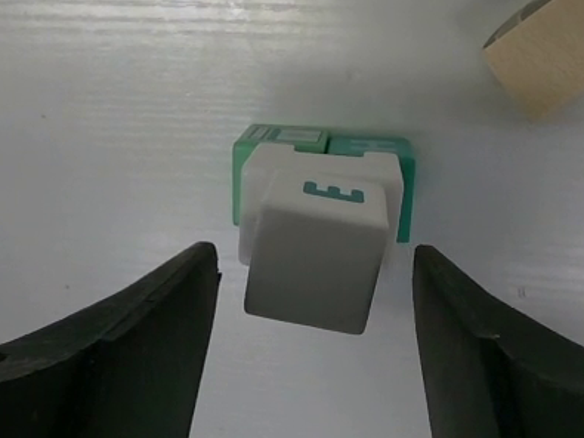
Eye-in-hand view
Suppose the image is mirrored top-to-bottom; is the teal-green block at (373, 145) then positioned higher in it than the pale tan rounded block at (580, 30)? yes
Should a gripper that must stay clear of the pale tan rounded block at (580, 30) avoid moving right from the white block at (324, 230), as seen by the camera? yes
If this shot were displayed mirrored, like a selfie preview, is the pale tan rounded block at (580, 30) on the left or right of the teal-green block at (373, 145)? left
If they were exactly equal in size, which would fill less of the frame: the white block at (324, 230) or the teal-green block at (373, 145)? the teal-green block
